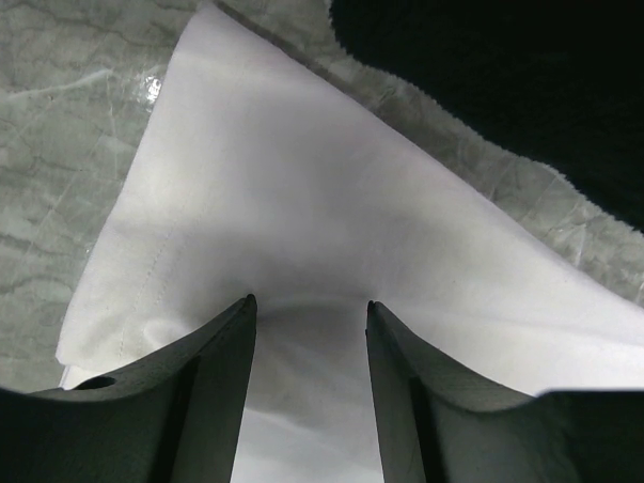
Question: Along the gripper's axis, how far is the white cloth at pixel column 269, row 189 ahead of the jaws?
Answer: 0.027 metres.

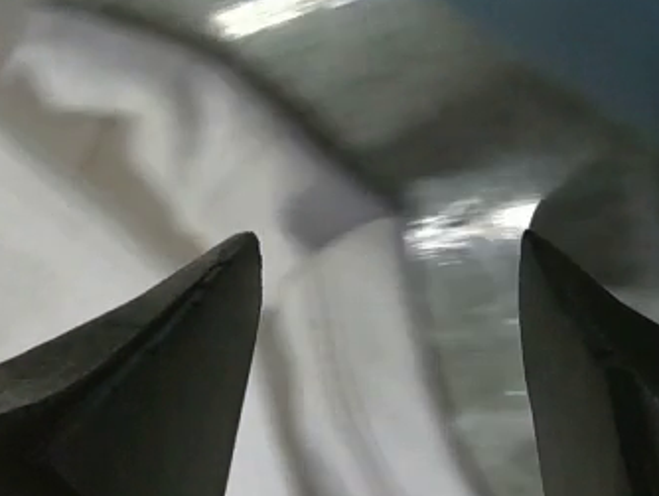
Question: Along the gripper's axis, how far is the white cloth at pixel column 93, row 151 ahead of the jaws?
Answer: 0.026 metres.

